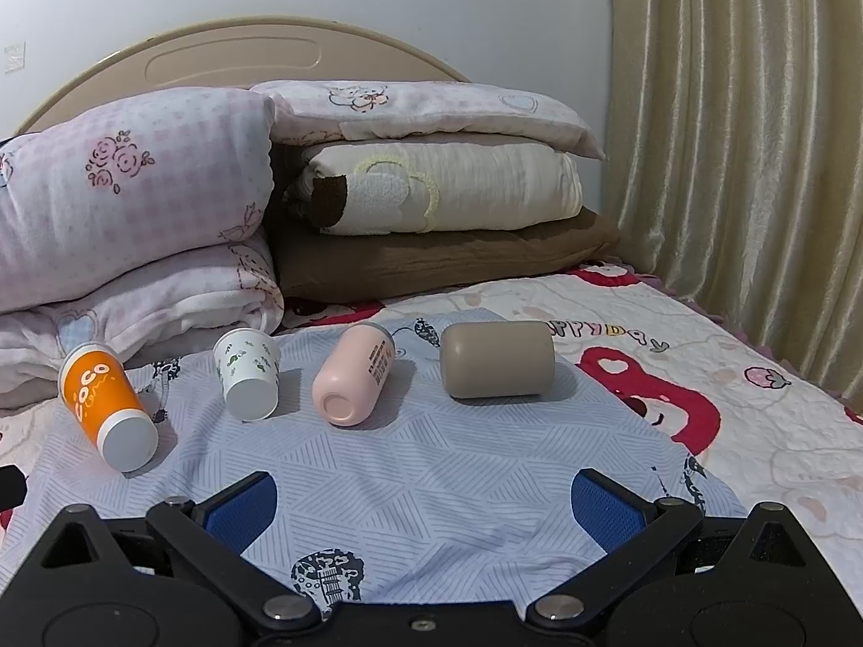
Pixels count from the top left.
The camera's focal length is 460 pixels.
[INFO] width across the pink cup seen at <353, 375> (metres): 0.060
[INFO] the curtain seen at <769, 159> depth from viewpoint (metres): 0.728
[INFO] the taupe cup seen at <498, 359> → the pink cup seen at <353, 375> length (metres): 0.137
